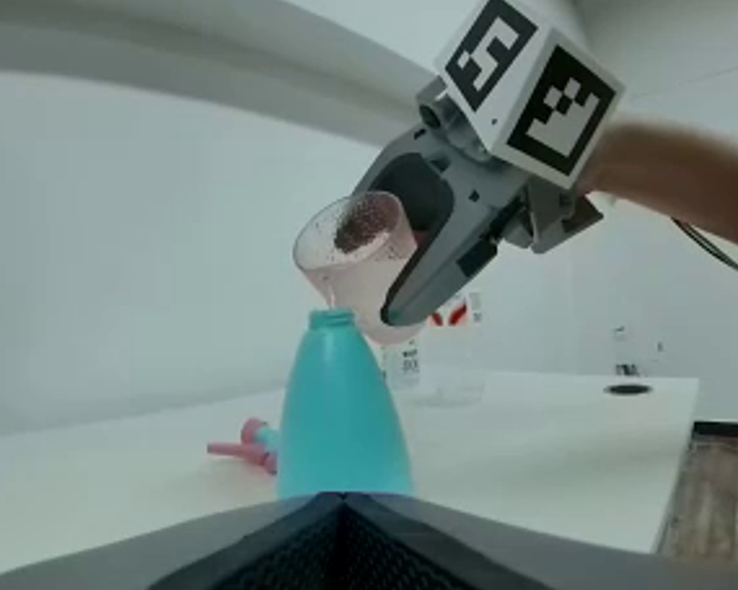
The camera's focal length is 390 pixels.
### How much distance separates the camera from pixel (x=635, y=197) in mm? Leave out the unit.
260

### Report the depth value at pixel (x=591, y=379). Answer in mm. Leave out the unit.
575

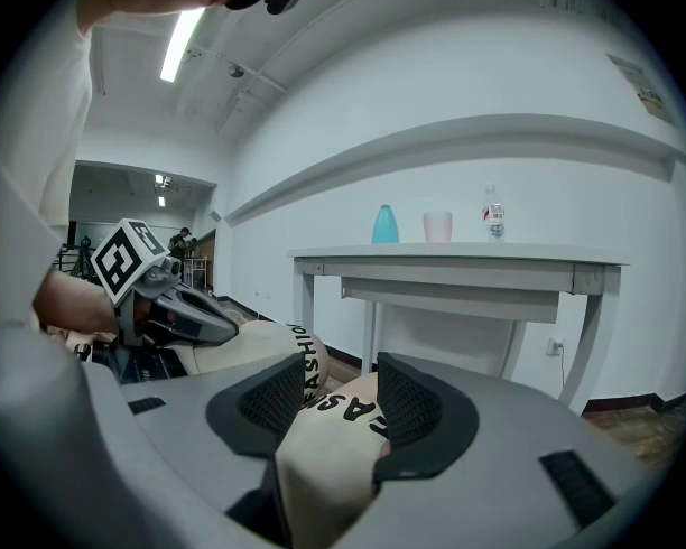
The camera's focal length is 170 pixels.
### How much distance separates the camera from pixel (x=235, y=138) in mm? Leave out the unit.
2561

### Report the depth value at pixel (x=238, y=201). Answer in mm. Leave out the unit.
2230

